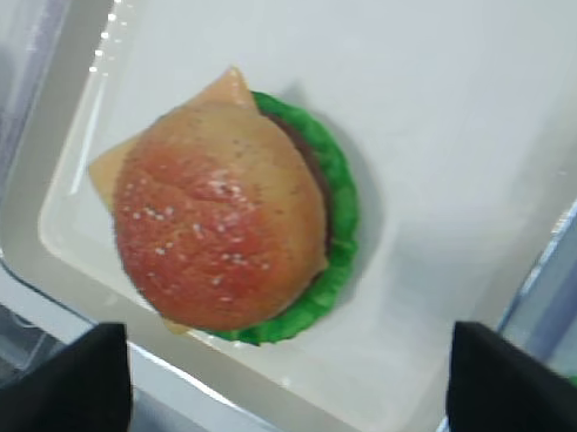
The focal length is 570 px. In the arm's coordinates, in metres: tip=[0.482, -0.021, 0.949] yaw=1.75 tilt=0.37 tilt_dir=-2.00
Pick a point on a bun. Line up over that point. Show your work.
Bun: at (220, 207)
Where the gripper would land: (390, 238)
Error right in the picture ≈ -0.051 m
Error up in the picture ≈ 0.022 m
Picture right, in the arm's axes = (cos(yaw), sin(yaw)) = (cos(1.75), sin(1.75)) = (-0.178, 0.984)
Picture up, in the arm's axes = (-sin(yaw), cos(yaw)) = (-0.984, -0.178)
Move = error right × picture right + error up × picture up = -0.051 × (-0.178, 0.984) + 0.022 × (-0.984, -0.178) = (-0.013, -0.054) m
Goal = tip + move = (0.482, -0.021) + (-0.013, -0.054) = (0.469, -0.075) m
Distance to move = √((-0.013)² + (-0.054)²) = 0.056 m
Lined up already (within 0.02 m)? 0.056 ≥ 0.02, so no
